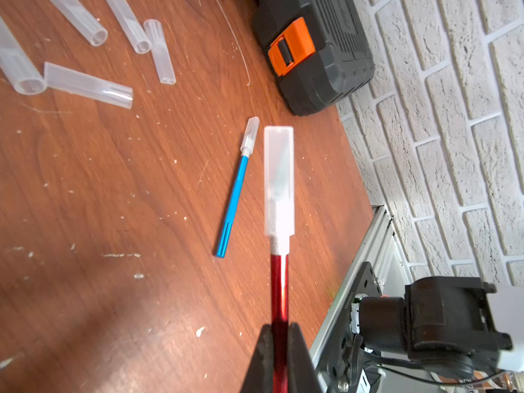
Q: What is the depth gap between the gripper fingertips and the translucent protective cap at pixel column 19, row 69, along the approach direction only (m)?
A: 0.07 m
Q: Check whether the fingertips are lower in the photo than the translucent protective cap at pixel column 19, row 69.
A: Yes
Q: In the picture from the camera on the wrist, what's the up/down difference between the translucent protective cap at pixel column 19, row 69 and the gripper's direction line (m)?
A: Up: 0.09 m
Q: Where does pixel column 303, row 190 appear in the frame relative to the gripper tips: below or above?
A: Above
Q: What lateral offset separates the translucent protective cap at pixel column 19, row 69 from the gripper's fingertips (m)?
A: Left: 0.14 m
